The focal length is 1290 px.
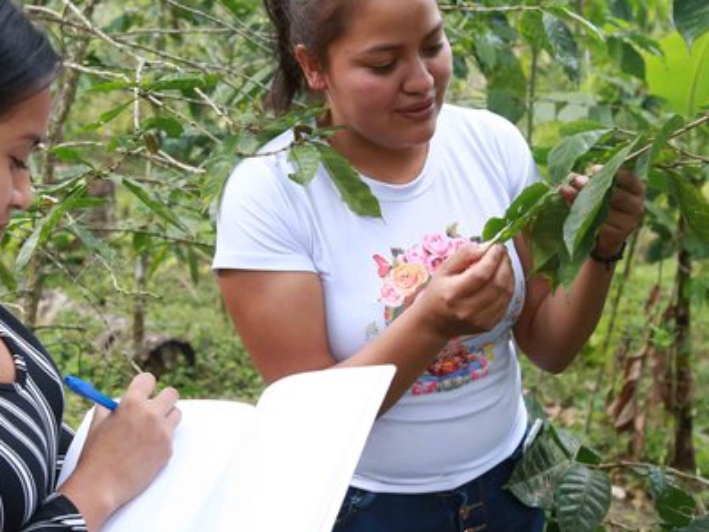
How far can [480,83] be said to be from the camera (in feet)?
19.8

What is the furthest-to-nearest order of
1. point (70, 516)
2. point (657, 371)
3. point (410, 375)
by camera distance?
point (657, 371) > point (410, 375) > point (70, 516)

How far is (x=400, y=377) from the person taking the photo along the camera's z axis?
1549 mm

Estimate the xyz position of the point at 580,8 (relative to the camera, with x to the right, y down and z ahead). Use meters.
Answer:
(0.69, -0.78, 3.90)

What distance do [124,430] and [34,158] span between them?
163 cm

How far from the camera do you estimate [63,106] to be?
2.68 metres

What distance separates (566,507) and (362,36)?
68cm

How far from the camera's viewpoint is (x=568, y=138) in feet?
4.48

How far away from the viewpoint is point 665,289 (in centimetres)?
610

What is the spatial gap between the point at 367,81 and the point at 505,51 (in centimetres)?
155

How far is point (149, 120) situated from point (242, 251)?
0.97 ft

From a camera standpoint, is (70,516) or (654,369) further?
(654,369)

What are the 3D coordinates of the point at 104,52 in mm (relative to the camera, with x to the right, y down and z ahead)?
(-698, -595, 3585)

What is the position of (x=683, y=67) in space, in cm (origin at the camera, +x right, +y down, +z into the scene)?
(76, -46, 298)

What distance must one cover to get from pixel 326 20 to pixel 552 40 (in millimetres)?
674

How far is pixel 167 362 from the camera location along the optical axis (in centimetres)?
469

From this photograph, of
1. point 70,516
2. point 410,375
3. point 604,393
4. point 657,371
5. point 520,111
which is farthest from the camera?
point 604,393

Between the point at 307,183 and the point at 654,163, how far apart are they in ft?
1.33

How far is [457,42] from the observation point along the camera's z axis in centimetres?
285

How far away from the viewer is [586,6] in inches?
151

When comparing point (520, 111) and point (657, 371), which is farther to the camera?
point (657, 371)

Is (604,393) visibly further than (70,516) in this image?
Yes

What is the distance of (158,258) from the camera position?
120 inches
